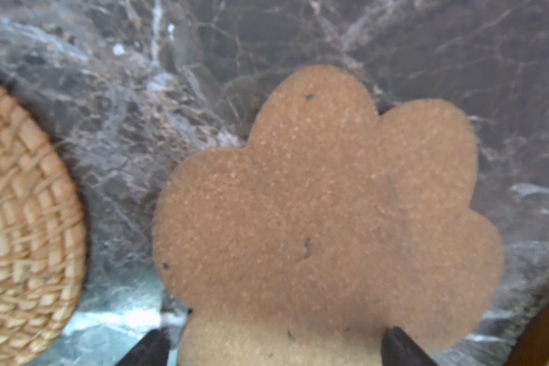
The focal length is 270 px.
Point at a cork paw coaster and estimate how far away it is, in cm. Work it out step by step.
Location: (321, 238)
Opposite edges: (163, 283), (487, 220)
Size in pixels = √((487 - 163)² + (283 - 220)²) = 330 px
Real size ≈ 10.8 cm
Depth = focal length · real size / size in pixels = 270 · 10.8 / 330 = 8.8 cm
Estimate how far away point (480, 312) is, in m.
0.097
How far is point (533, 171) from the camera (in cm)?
9.5
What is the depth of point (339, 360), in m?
0.098
